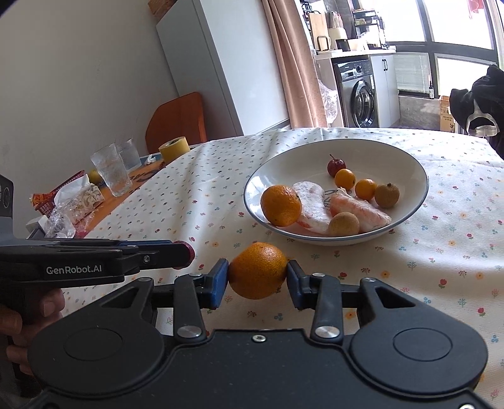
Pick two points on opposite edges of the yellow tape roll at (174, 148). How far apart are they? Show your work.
Actual span ≈ 7.5 cm
Edges: (161, 156), (187, 142)
Span in pixels = sqrt((187 - 161)^2 + (156 - 142)^2) = 30 px
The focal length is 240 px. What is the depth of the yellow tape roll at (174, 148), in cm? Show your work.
Depth = focal length * actual span / span in pixels = 240 * 7.5 / 30 = 60.0 cm
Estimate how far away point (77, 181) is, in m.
0.492
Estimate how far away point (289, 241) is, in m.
0.229
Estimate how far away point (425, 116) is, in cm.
197.8
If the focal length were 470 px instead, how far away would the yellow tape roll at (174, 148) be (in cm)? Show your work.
Depth = focal length * actual span / span in pixels = 470 * 7.5 / 30 = 117.5 cm
